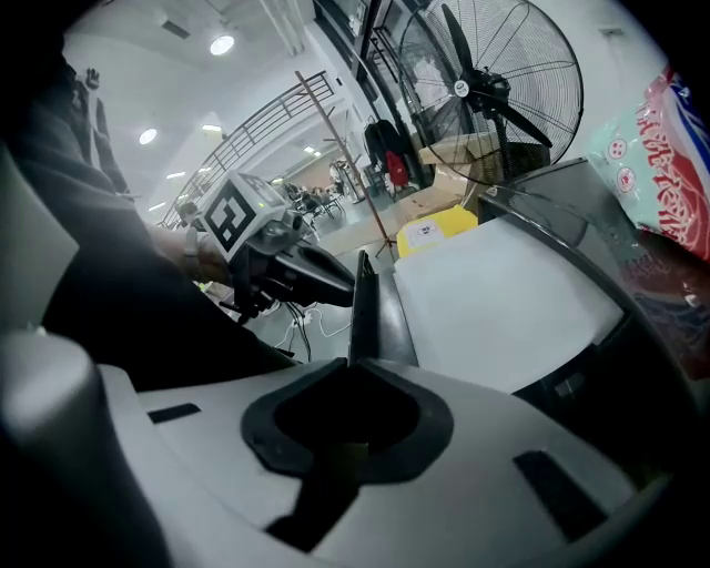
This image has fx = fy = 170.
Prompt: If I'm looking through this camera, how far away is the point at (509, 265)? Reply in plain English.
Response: The point at (509, 265) is at a depth of 0.13 m.

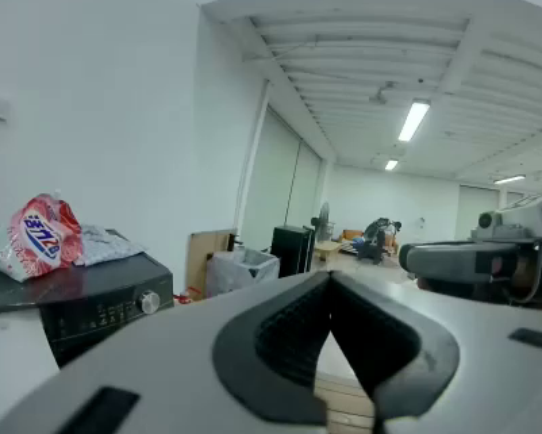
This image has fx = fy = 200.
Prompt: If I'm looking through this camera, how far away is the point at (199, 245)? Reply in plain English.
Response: The point at (199, 245) is at a depth of 1.85 m.

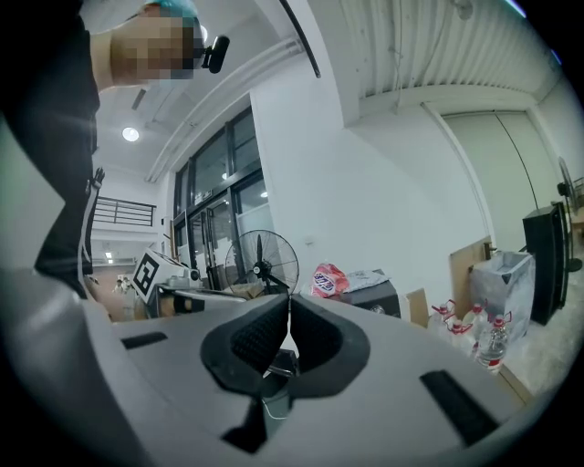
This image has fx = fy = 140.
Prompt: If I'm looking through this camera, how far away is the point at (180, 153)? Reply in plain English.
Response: The point at (180, 153) is at a depth of 3.27 m.

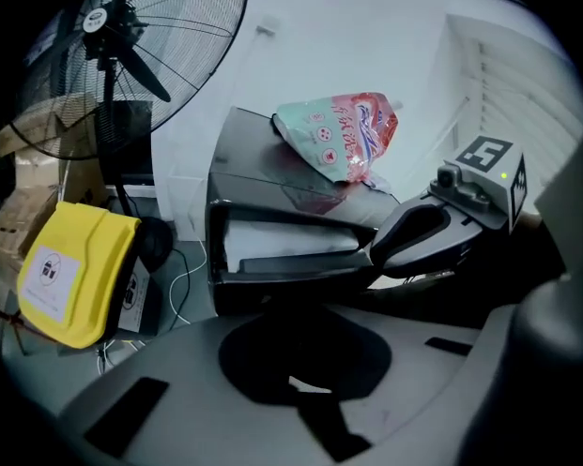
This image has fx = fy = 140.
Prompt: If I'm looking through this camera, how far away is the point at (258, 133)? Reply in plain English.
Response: The point at (258, 133) is at a depth of 0.22 m.

